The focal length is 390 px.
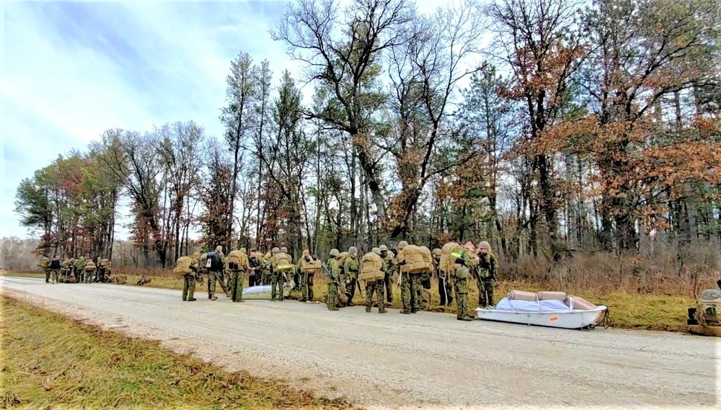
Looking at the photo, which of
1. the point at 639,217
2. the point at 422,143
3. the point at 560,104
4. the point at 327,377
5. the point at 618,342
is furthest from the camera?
the point at 422,143

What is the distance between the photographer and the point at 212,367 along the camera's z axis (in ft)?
17.4

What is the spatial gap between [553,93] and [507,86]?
7.99 ft

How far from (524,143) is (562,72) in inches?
147

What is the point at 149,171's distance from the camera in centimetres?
4153

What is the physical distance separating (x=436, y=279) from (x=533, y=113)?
32.4 feet

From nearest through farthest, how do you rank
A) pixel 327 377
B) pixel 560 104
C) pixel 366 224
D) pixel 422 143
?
pixel 327 377
pixel 560 104
pixel 422 143
pixel 366 224

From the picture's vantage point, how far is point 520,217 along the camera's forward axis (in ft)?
82.6

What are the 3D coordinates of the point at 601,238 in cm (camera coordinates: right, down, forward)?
(1094, 154, 1756)

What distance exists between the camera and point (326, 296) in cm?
1270

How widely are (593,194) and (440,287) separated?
8.55 metres

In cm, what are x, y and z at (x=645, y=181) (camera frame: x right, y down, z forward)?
(1121, -91, 1522)

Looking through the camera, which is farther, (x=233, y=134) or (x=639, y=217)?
(x=233, y=134)

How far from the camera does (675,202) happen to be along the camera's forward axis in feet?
53.9

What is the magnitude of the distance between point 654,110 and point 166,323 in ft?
64.4

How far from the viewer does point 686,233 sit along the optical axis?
1783 cm

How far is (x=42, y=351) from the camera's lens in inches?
243

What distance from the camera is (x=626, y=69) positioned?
55.8ft

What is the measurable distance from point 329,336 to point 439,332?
219 centimetres

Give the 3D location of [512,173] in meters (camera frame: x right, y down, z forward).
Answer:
(9.68, -2.01, 24.59)

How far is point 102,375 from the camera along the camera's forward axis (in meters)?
4.82

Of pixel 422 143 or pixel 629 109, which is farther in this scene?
pixel 422 143

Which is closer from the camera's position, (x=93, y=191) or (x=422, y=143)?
(x=422, y=143)
